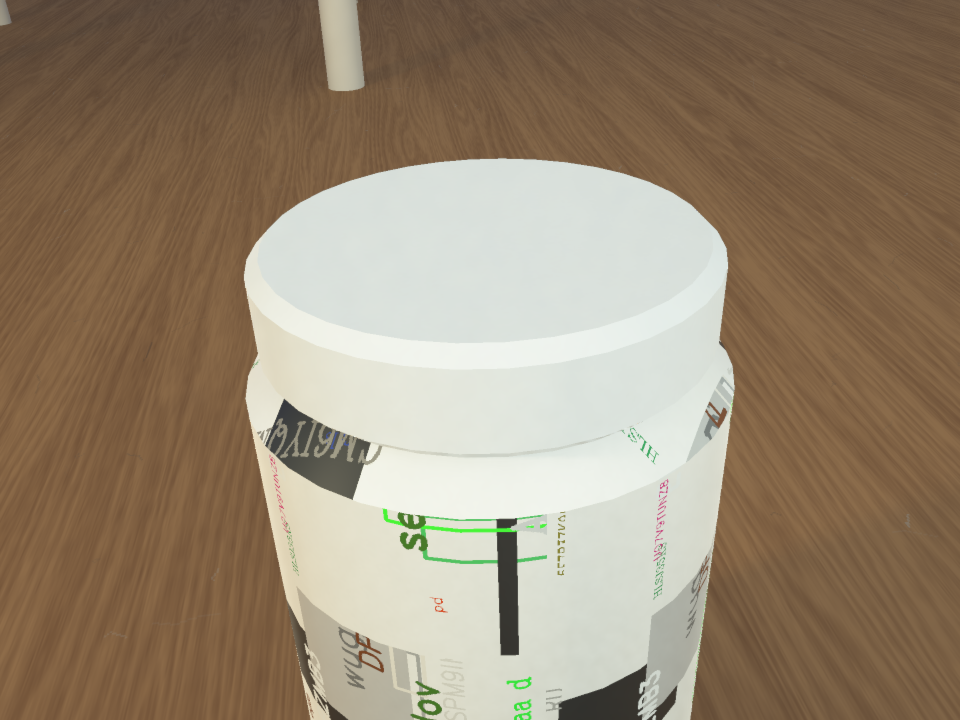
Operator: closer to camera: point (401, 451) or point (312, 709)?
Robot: Point (401, 451)
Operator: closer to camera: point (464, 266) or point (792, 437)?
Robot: Point (464, 266)
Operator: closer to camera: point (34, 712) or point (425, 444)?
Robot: Point (425, 444)
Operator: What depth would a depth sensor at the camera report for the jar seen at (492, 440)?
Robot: About 9.8 centimeters
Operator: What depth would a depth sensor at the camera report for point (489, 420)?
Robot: About 9.7 centimeters
